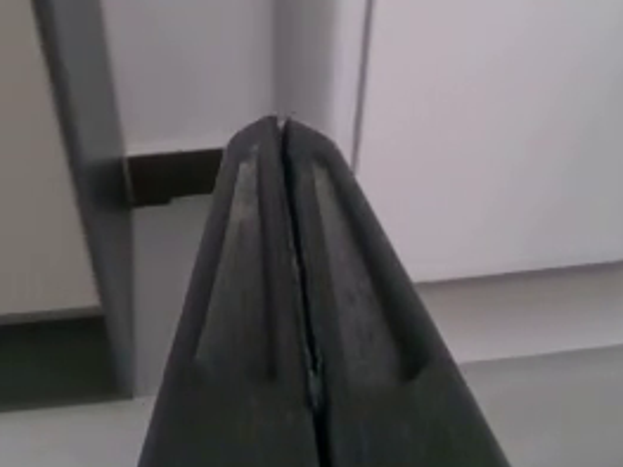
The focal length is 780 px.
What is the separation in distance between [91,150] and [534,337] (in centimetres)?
45.6

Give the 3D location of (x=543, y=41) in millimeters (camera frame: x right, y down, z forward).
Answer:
(147, -124, 510)

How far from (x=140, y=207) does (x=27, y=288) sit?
32.1cm

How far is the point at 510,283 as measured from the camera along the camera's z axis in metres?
0.793

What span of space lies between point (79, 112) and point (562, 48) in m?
0.318

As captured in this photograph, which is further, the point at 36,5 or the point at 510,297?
the point at 510,297

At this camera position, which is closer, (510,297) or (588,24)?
(588,24)

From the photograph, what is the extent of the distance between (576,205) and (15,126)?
1.398ft

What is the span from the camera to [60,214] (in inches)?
20.86

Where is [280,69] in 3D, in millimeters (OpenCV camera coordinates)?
(-31, -159, 747)

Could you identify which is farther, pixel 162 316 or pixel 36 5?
pixel 162 316

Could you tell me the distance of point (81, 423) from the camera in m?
0.691

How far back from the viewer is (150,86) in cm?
78.5

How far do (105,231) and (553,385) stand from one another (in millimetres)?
444

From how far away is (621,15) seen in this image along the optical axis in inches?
20.04

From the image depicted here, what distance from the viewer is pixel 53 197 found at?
0.518 m

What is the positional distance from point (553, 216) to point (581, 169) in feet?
0.165

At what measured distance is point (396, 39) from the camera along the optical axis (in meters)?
0.488

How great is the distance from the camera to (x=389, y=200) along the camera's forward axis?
0.590 meters

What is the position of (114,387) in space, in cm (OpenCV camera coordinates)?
(-17.8, 13.8, 69.1)

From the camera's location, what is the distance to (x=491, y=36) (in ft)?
1.642
